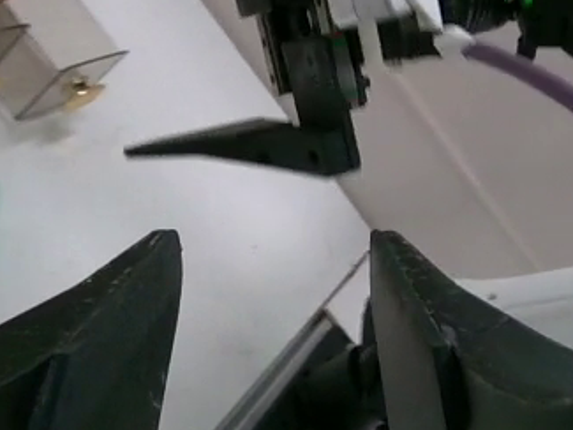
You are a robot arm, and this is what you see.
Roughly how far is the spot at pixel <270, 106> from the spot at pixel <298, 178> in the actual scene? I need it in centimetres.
about 10 centimetres
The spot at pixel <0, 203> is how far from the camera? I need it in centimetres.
about 46 centimetres
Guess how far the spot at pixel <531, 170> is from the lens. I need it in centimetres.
about 76 centimetres
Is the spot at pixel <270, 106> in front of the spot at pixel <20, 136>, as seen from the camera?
no
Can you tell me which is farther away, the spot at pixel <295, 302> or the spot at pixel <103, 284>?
the spot at pixel <295, 302>
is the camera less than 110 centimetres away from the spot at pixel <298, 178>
yes
